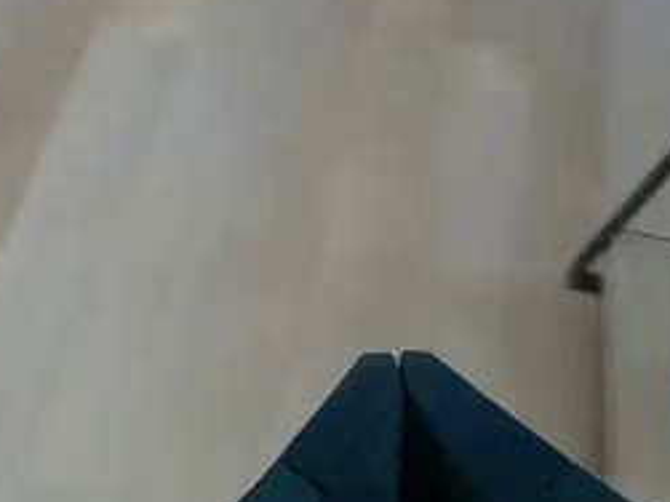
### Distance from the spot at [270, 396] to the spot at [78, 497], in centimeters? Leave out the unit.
8.9

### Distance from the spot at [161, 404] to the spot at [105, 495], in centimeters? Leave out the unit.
4.3

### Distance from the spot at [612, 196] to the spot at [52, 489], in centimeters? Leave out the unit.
31.2

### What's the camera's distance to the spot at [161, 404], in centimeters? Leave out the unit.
36.4

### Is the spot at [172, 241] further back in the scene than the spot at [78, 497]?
yes

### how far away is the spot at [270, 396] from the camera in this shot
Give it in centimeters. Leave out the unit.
37.5

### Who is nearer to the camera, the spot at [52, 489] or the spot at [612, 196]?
spot at [52, 489]

